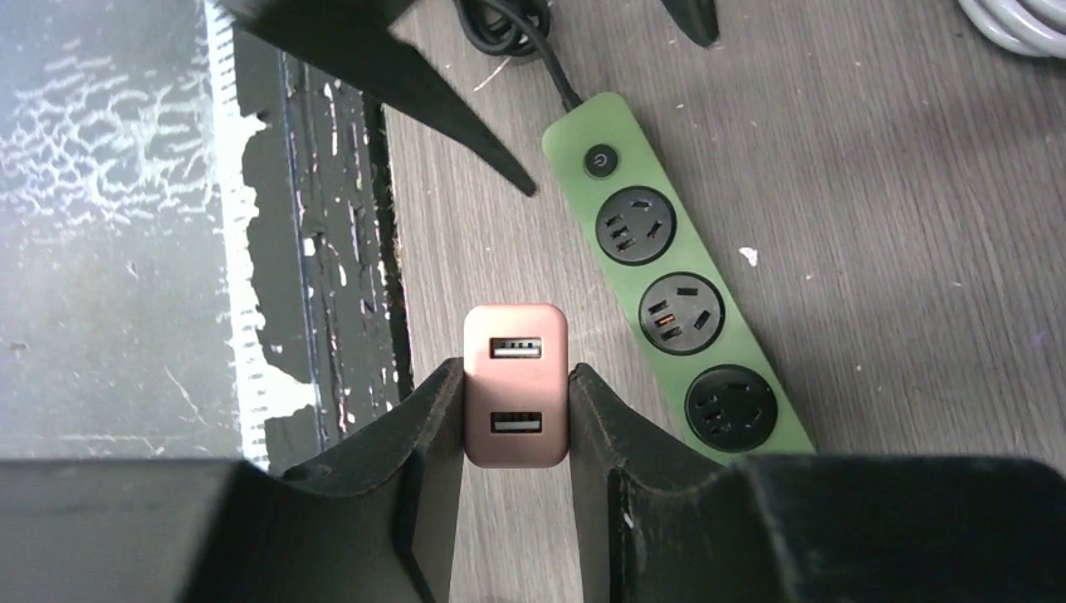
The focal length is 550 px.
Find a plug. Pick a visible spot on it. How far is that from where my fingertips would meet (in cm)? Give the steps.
Where the fingertips would meet: at (515, 374), depth: about 14.9 cm
Plug: at (516, 421), depth: about 13.2 cm
Forward = object depth - fingertip depth = 13.2 - 14.9 = -1.7 cm
Right of the fingertips: about 0.0 cm
Down from the fingertips: about 1.0 cm
Straight-line distance = sqrt(forward^2 + right^2 + down^2) = sqrt((-1.7)^2 + 0.0^2 + 1.0^2) = 2.0 cm
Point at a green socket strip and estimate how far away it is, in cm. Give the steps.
Location: (719, 383)
Edge pixels: (626, 313), (716, 267)
Span in pixels = sqrt((716 - 626)^2 + (313 - 267)^2) = 101 px
Real span: about 4.3 cm
Depth = focal length * real span / span in pixels = 550 * 4.3 / 101 = 23.4 cm
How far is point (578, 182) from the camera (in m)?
0.26
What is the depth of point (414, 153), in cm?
32.8
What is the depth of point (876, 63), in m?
0.24
